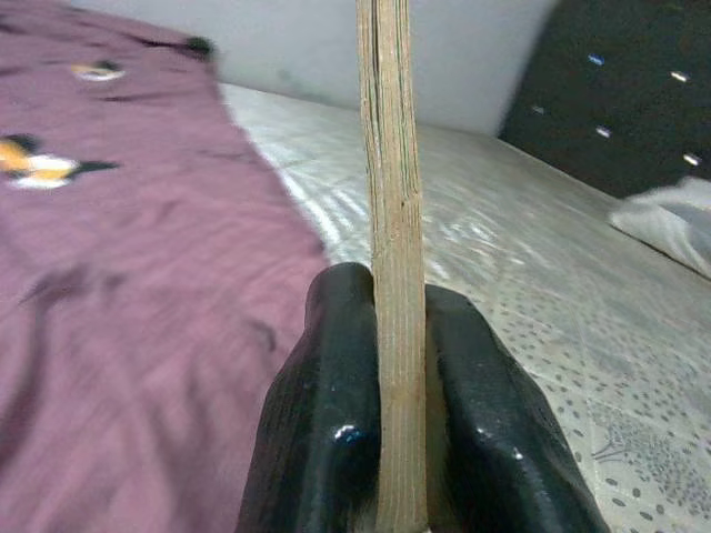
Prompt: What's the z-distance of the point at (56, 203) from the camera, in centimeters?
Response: 41.3 centimeters.

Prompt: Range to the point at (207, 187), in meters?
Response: 0.533 meters.

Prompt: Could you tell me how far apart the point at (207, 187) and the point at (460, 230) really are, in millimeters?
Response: 384 millimeters.

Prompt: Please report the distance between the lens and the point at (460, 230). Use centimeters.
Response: 71.2 centimeters.

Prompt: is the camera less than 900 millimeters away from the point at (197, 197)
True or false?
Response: True.

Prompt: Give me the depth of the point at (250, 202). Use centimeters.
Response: 52.1 centimeters.

